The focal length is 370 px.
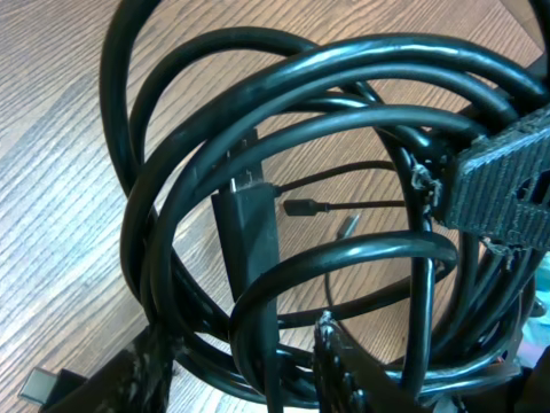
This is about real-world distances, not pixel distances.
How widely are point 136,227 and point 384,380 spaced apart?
0.062 meters

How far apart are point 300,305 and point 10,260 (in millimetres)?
269

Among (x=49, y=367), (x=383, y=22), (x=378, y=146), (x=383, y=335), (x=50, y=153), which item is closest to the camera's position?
(x=49, y=367)

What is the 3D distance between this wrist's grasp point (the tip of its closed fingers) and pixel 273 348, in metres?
0.007

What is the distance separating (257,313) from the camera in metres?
0.086

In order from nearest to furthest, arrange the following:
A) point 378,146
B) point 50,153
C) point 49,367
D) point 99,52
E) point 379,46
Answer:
point 379,46 < point 49,367 < point 50,153 < point 99,52 < point 378,146

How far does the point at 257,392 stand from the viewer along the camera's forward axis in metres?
0.109

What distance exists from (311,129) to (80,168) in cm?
30.9

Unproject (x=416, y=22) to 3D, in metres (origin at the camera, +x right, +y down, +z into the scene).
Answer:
(0.202, -0.264, 0.545)

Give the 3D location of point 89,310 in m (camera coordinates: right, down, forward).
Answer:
(-0.159, 0.089, 0.307)

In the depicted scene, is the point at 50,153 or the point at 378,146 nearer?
the point at 50,153

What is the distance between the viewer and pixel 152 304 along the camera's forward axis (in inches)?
3.64

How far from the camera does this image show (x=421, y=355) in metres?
0.096

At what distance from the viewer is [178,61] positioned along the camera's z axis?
0.091 m

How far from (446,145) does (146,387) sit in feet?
0.253

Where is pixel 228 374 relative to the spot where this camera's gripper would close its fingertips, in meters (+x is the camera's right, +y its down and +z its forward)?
(-0.006, 0.014, 0.009)

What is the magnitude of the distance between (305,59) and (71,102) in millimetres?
335

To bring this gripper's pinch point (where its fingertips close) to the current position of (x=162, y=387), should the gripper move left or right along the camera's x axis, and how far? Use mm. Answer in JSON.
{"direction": "left", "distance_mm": 18}

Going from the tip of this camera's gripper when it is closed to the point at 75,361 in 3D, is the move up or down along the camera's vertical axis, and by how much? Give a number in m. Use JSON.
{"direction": "down", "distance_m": 0.095}

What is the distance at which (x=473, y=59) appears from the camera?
0.071 m

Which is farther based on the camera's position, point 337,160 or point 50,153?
point 337,160

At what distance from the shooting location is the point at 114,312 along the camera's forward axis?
0.315 metres

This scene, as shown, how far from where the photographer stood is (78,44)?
1.136ft

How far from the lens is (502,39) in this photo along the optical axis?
619 millimetres

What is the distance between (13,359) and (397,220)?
41.1 centimetres

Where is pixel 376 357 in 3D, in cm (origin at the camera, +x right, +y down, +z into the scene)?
(11.0, 16.5, 41.3)

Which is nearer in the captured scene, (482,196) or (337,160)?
(482,196)
